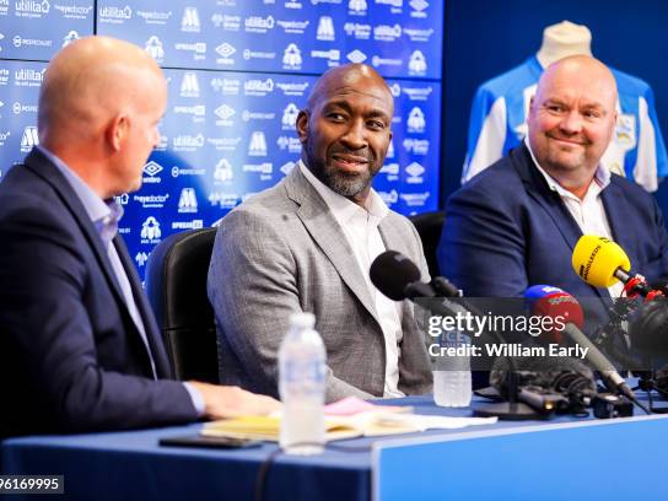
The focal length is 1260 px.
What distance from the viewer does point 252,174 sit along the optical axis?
6723 millimetres

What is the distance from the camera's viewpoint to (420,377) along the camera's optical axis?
3.87 m

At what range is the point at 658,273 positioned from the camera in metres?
4.55

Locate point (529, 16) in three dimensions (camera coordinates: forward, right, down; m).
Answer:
(7.61, 1.18, -1.41)

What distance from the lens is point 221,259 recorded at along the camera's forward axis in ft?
11.8

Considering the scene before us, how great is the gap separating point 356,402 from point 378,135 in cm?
146

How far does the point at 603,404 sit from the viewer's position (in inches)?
110

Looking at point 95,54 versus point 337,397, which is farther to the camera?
point 337,397

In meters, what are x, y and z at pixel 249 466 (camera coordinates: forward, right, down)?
(2.23, -0.15, 0.38)

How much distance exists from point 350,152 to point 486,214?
64 cm

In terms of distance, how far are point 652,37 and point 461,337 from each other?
508 cm

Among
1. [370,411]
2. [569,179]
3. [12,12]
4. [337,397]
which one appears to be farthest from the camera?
[12,12]

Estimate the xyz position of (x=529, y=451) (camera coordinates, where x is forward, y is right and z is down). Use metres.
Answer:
(2.56, 0.40, 0.41)

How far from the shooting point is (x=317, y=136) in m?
3.97

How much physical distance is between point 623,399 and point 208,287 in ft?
4.37

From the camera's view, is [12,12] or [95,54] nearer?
[95,54]

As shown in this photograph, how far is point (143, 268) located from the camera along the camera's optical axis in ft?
21.0

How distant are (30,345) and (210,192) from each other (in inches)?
166

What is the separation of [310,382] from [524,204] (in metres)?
2.20

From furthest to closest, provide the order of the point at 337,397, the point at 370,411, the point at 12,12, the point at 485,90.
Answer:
the point at 485,90
the point at 12,12
the point at 337,397
the point at 370,411

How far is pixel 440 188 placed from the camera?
24.8 ft

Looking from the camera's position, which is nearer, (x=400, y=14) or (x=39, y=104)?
(x=39, y=104)

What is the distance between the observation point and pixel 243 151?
670 cm
